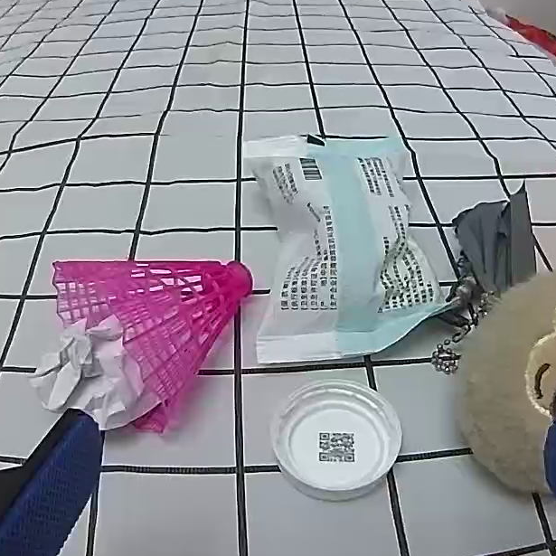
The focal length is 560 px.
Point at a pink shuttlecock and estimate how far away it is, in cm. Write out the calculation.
Position in the image: (175, 309)
Edges: (151, 431), (153, 262)
Span in pixels = √((153 − 151)² + (431 − 262)²) = 169 px
Real span ≈ 5.6 cm
Depth = focal length × real span / span in pixels = 560 × 5.6 / 169 = 18.6 cm
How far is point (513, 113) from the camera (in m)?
0.354
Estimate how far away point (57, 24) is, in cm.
45.7
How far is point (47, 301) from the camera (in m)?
0.208
